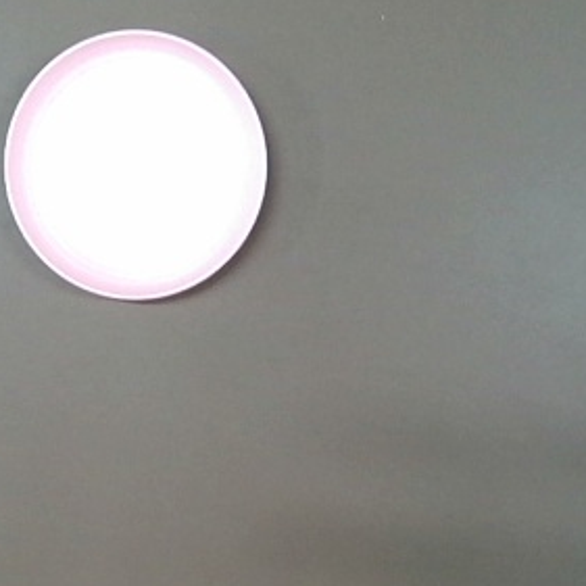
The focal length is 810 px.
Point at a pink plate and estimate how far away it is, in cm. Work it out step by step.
Pixel: (134, 140)
Opposite edges: (135, 30), (135, 299)
Size in the image = 299 - 30 = 269 px
Actual size ~ 20.0 cm
Depth = focal length * actual size / size in the image = 810 * 20.0 / 269 = 60.2 cm
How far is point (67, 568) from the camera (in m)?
0.679
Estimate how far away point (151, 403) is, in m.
0.657
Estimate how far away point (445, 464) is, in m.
0.655
